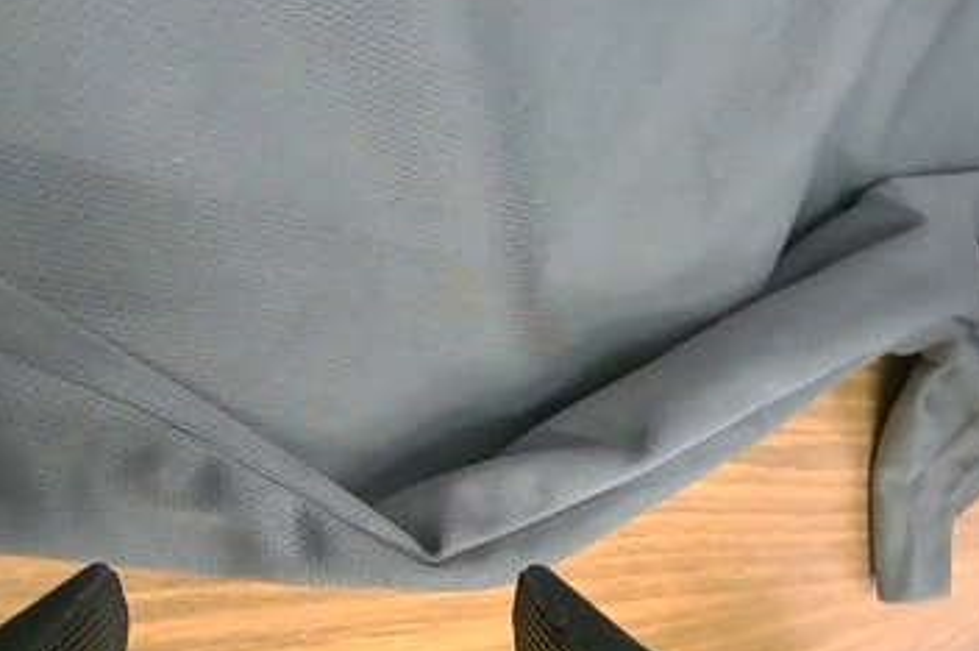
end effector to the grey cloth located at x=340, y=182 axial	6.5 centimeters.
the grey cloth located at x=340, y=182 side-to-side offset	Right: 0.4 centimeters.
